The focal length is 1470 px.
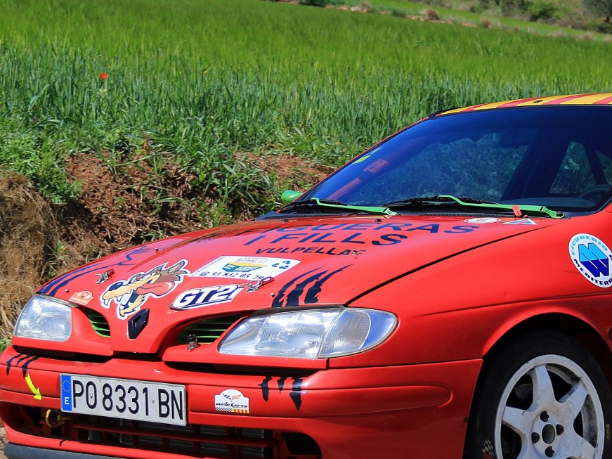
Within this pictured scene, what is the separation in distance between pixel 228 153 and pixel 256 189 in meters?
0.33

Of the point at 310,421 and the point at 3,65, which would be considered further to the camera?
the point at 3,65

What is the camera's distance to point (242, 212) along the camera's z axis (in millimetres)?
10186

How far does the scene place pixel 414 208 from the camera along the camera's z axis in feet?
18.3

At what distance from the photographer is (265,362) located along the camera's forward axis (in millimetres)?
4590

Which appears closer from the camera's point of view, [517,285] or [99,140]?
[517,285]

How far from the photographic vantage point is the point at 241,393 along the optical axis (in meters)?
4.59

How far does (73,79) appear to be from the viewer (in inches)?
435

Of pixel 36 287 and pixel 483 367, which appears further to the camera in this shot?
pixel 36 287

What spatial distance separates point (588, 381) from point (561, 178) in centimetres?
96

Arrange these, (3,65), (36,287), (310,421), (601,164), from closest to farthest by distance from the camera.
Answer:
(310,421)
(601,164)
(36,287)
(3,65)

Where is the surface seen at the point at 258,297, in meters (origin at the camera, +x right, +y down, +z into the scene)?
(-0.15, 0.22, 4.70)

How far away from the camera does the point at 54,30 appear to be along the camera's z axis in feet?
57.9

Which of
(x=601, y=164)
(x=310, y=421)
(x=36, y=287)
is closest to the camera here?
(x=310, y=421)

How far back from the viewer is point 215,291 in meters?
4.81

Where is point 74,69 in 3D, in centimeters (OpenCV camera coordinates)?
(-180, -125, 1167)

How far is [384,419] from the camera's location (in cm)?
454

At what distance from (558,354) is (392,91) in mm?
9014

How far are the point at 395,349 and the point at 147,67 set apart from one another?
30.0 feet

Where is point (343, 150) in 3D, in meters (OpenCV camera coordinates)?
(0.29, -0.61, 11.35)

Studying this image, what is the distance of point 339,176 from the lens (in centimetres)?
630

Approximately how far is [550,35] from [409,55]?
762 inches

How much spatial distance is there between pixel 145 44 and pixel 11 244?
27.3 ft
